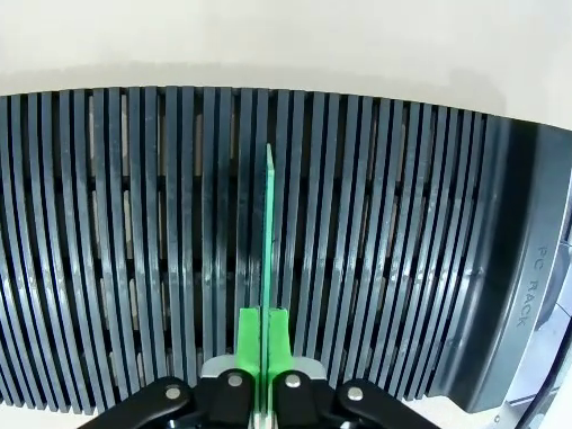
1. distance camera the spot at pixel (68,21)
15.9 centimetres, roughly.
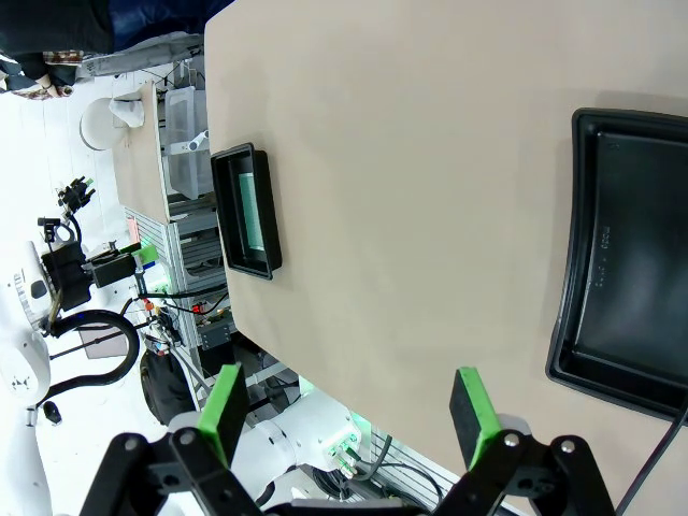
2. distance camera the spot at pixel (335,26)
35.1 centimetres, roughly.
